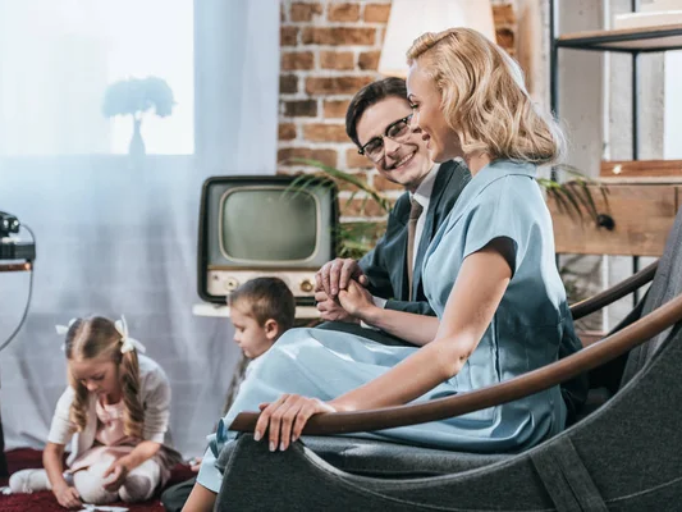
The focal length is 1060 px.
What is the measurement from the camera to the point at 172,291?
361cm

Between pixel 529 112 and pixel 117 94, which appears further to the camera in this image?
pixel 117 94

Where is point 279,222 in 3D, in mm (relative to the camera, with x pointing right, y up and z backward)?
(-183, 101, -3148)

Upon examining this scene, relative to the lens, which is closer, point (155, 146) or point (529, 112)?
point (529, 112)

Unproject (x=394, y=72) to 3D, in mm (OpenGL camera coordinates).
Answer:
(165, 564, -3244)

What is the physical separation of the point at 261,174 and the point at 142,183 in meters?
0.46

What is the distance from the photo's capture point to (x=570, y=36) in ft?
10.2

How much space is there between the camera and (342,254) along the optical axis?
10.3ft

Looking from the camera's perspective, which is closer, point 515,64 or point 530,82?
point 515,64

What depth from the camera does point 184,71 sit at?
361 cm

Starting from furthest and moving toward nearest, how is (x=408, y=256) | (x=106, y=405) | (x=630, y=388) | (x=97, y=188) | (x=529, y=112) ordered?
1. (x=97, y=188)
2. (x=106, y=405)
3. (x=408, y=256)
4. (x=529, y=112)
5. (x=630, y=388)

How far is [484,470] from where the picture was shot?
4.72 ft

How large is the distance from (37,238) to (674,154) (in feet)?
7.04

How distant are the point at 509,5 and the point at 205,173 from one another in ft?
3.98

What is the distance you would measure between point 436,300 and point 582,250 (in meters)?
1.45

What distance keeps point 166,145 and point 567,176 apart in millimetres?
1347

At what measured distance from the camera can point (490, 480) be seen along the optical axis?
1.43 m

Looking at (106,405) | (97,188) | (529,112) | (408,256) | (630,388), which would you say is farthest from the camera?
(97,188)

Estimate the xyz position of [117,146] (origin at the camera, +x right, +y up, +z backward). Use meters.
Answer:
(-0.76, 0.37, -3.59)

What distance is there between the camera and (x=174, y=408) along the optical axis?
363 cm

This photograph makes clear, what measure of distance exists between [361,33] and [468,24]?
572 millimetres

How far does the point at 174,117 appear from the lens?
3.61 m

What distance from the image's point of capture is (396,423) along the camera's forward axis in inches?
56.0
